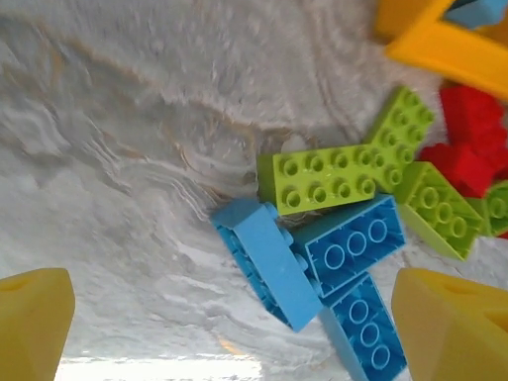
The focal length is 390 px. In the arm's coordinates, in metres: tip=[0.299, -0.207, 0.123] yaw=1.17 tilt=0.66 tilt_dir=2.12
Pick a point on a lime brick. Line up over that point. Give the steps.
Lime brick: pixel (308, 180)
Spot straight below the gripper: (143, 230)
Gap right in the image ≈ 0.083 m
Gap up in the image ≈ 0.024 m
Image right, in the arm's axes = (cos(yaw), sin(yaw)) = (cos(1.17), sin(1.17)) = (0.390, 0.921)
Image up, in the arm's axes = (-sin(yaw), cos(yaw)) = (-0.921, 0.390)
Move = gap right · image right + gap up · image up = 0.083 · (0.390, 0.921) + 0.024 · (-0.921, 0.390) = (0.010, 0.086) m
Goal = tip + move = (0.299, -0.207) + (0.010, 0.086) = (0.309, -0.121) m
Distance to move = √(0.010² + 0.086²) = 0.087 m
Lined up before the move (within 0.02 m)? 0.087 ≥ 0.02, so no
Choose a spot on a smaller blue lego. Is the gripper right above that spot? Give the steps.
Smaller blue lego: pixel (482, 5)
Spot straight below the gripper: (143, 230)
Gap right in the image ≈ 0.203 m
Gap up in the image ≈ 0.134 m
Image right, in the arm's axes = (cos(yaw), sin(yaw)) = (cos(1.17), sin(1.17)) = (0.390, 0.921)
Image up, in the arm's axes = (-sin(yaw), cos(yaw)) = (-0.921, 0.390)
Move = gap right · image right + gap up · image up = 0.203 · (0.390, 0.921) + 0.134 · (-0.921, 0.390) = (-0.044, 0.239) m
Goal = tip + move = (0.299, -0.207) + (-0.044, 0.239) = (0.255, 0.032) m
Distance to move = √((-0.044)² + 0.239²) = 0.243 m
Lined up (within 0.02 m)? 0.243 ≥ 0.02, so no
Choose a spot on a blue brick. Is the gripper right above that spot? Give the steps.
Blue brick: pixel (358, 327)
Spot straight below the gripper: (143, 230)
Gap right in the image ≈ 0.117 m
Gap up in the image ≈ -0.058 m
Image right, in the arm's axes = (cos(yaw), sin(yaw)) = (cos(1.17), sin(1.17)) = (0.390, 0.921)
Image up, in the arm's axes = (-sin(yaw), cos(yaw)) = (-0.921, 0.390)
Move = gap right · image right + gap up · image up = 0.117 · (0.390, 0.921) + (-0.058) · (-0.921, 0.390) = (0.099, 0.085) m
Goal = tip + move = (0.299, -0.207) + (0.099, 0.085) = (0.398, -0.122) m
Distance to move = √(0.099² + 0.085²) = 0.130 m
Lined up (within 0.02 m)? 0.130 ≥ 0.02, so no
